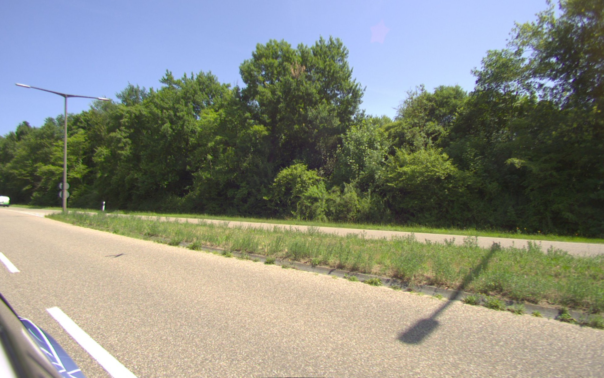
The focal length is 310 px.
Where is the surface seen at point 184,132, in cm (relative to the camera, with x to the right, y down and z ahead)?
(-1358, -646, 3767)

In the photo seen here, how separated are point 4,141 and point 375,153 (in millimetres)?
85961

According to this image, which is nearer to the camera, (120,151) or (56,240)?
(56,240)

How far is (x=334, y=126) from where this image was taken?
2752 cm

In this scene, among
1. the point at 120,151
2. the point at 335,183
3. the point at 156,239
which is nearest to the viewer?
the point at 156,239

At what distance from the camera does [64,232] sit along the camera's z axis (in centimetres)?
1334

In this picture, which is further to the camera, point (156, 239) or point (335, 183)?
point (335, 183)

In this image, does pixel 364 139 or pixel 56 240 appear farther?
pixel 364 139

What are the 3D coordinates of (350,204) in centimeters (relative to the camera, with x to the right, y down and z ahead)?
(364, 111, 2152)

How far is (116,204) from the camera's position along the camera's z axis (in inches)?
1637

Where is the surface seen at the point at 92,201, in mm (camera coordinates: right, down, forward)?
(-29908, 1974, 45941)

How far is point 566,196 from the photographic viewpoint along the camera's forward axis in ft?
49.9

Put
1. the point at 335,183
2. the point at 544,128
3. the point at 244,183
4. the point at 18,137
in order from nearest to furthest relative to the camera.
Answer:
the point at 544,128 < the point at 335,183 < the point at 244,183 < the point at 18,137

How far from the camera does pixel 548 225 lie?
49.9 ft

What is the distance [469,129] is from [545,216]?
869cm

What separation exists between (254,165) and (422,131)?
16.7 meters

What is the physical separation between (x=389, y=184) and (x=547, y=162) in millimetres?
8622

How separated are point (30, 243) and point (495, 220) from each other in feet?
66.5

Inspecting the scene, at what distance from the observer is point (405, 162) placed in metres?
19.6

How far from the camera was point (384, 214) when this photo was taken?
21.0 m

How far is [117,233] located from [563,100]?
20.5m

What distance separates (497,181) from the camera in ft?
57.7

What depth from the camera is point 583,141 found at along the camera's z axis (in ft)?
52.5
